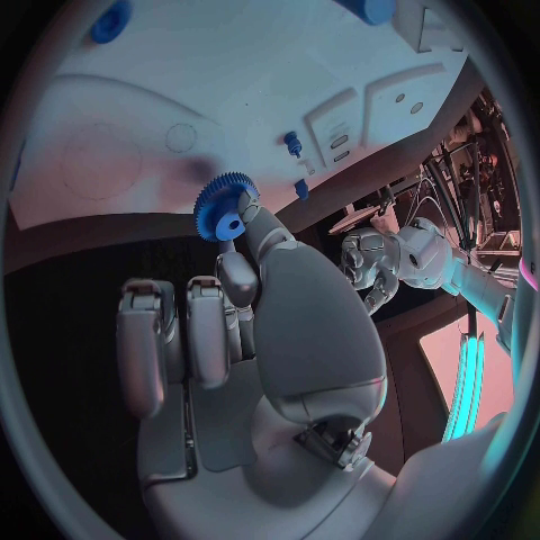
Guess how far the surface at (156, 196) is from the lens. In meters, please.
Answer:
about 0.119 m
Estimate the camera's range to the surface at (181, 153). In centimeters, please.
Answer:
about 9.4 cm
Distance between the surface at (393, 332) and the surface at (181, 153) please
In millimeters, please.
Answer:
about 3003 mm
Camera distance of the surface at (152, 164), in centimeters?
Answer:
about 8.7 cm
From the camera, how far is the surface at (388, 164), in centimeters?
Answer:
about 26.6 cm
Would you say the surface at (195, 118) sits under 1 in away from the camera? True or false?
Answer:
false
